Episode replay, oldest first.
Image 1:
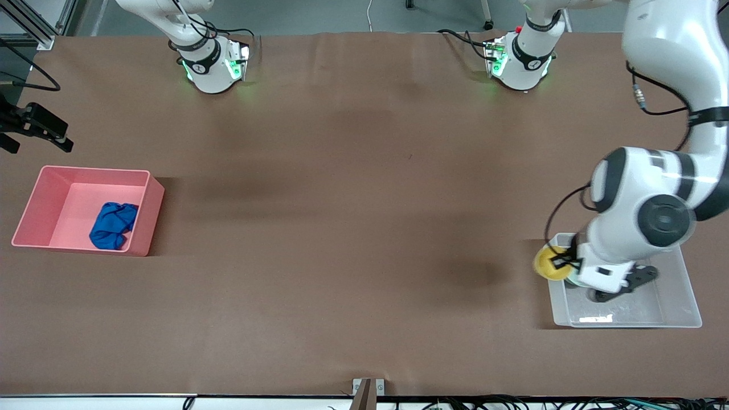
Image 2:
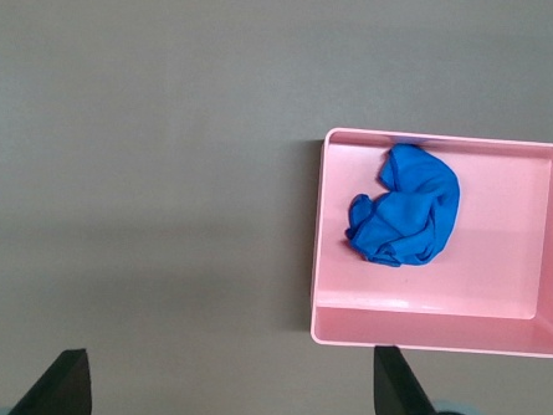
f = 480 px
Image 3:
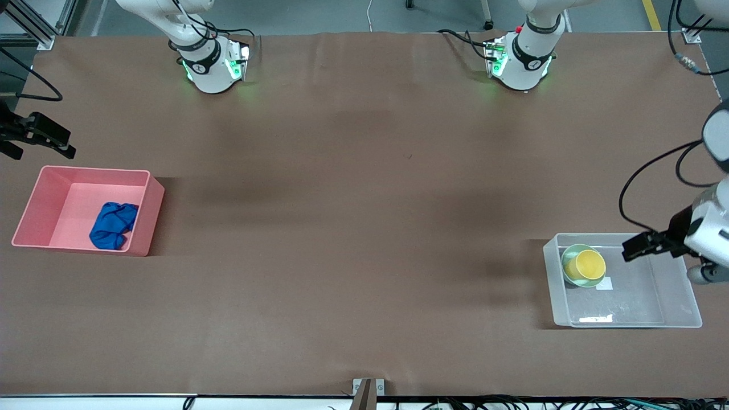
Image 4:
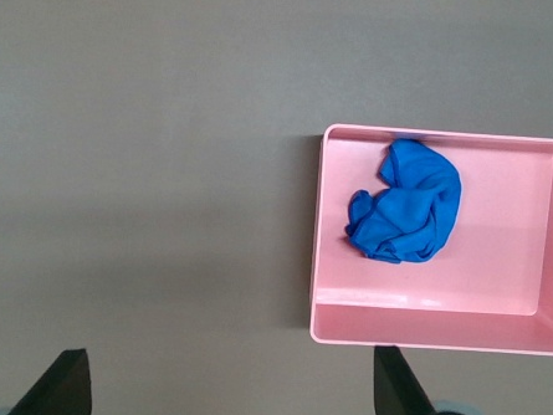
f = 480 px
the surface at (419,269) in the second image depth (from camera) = 0.647 m
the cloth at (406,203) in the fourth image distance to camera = 0.587 m
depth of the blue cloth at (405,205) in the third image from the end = 0.598 m
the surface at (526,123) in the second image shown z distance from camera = 0.627 m
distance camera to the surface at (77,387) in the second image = 0.143 m
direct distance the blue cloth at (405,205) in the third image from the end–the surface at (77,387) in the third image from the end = 0.507 m
